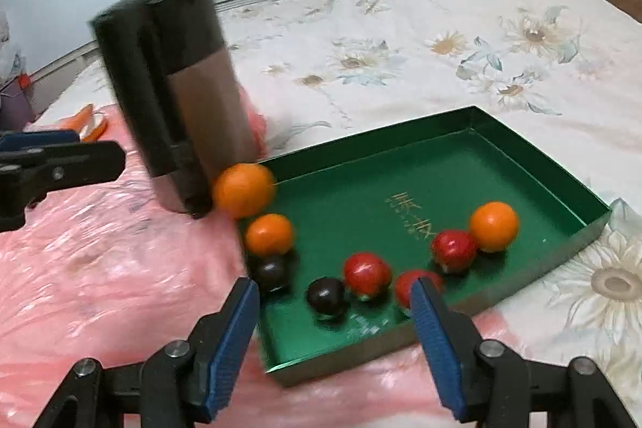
Question: Jaw opening for the red fruit at (453,248) (centimetres)? Round it. Tell me briefly.
Answer: The true width of the red fruit at (453,248) is 3 cm.

Question: What's the distance from my viewpoint to the red fruit at (453,248) (centimetres)? Round it. Tell me briefly.
Answer: The red fruit at (453,248) sits 22 cm from the camera.

